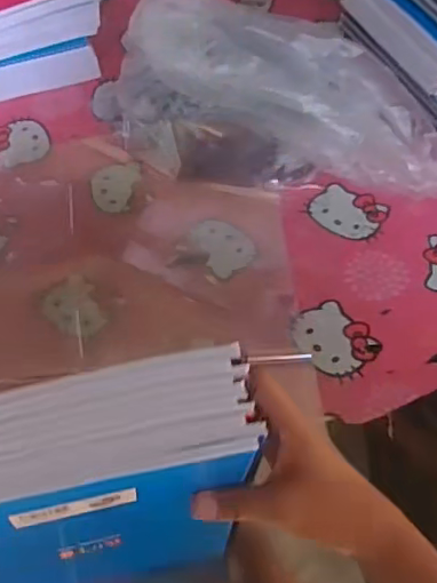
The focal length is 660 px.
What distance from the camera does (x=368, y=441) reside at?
631 mm

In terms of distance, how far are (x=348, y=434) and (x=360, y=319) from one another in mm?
127

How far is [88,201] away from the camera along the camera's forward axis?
30.31 inches

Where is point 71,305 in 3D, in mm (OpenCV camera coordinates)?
(-156, 15, 692)

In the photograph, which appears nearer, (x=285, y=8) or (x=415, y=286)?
(x=415, y=286)

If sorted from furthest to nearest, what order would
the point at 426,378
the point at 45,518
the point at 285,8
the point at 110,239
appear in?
1. the point at 285,8
2. the point at 110,239
3. the point at 426,378
4. the point at 45,518

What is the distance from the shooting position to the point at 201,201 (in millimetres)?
774

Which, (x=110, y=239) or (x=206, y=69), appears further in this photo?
(x=110, y=239)

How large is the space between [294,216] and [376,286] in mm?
122

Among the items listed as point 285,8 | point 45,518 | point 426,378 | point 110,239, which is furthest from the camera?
point 285,8

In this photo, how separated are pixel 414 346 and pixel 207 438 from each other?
380mm

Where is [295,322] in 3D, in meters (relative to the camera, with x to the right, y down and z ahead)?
(0.078, 0.032, 0.691)

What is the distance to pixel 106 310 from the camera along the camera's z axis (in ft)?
2.25

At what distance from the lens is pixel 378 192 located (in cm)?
79.1

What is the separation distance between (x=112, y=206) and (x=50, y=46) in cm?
24.2

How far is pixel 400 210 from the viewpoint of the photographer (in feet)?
2.55

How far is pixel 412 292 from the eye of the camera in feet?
2.36

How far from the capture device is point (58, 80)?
2.811ft

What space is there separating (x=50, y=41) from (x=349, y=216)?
43.1 cm

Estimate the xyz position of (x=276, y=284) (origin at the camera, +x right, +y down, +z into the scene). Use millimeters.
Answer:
(61, -8, 715)

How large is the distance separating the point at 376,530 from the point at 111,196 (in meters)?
0.50

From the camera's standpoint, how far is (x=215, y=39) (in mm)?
690
